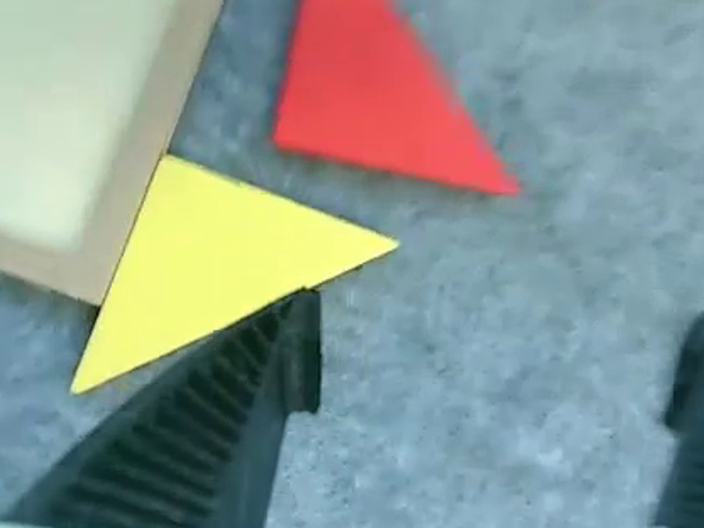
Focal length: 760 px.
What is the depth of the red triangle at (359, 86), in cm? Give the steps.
True size ≈ 5.0 cm
Edge pixels: (276, 142), (423, 44)
Size in pixels = √((423 - 276)² + (142 - 44)²) = 177 px
Depth = focal length × true size / size in pixels = 760 × 5.0 / 177 = 21.5 cm
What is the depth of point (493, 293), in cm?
21.7
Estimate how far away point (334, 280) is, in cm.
21.4
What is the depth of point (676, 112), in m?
0.224
